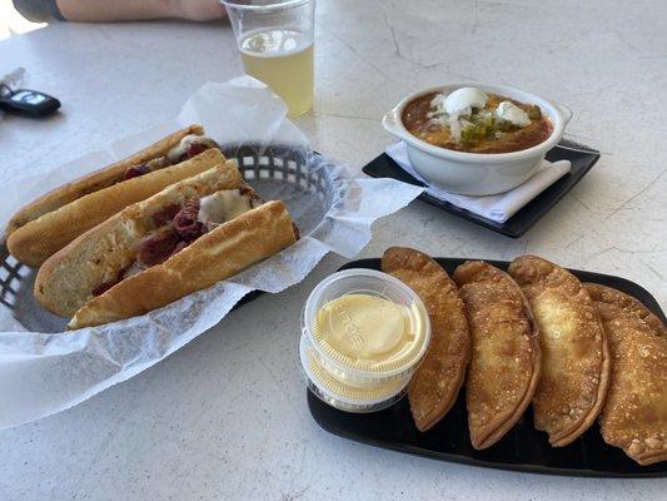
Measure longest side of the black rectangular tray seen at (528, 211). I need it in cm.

It comes to about 17.6 centimetres.

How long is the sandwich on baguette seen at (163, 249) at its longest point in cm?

I'd guess 18.6 centimetres.

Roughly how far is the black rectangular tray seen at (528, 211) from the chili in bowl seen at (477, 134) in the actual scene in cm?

Roughly 7.1 centimetres in a straight line.

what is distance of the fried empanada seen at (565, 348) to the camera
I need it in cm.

46.5 centimetres or so.

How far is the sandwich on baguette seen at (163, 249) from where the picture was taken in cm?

The sandwich on baguette seen at (163, 249) sits about 55.0 centimetres away.

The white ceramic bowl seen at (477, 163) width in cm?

About 11.4 centimetres.

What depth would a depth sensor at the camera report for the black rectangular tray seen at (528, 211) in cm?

I'd say 59.0 centimetres.

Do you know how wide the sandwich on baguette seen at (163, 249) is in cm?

I'd put it at 7.3 centimetres.

